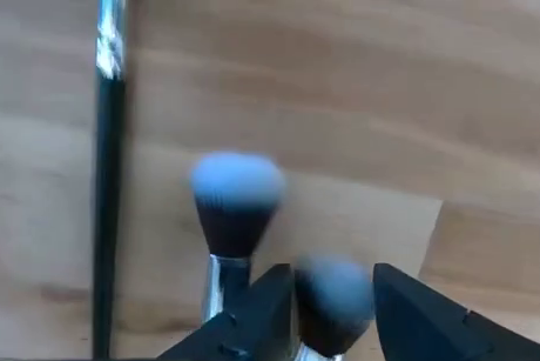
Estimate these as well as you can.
If every pixel's x were replaced by width minus x, which side would the dark stick at (106, 176) land on, left or right?
(1) right
(2) left
Answer: 1
Which is horizontally closer to the image's right edge, the dark stick at (106, 176) or the pale-tipped brush at (329, 308)?
(1) the dark stick
(2) the pale-tipped brush
Answer: 2
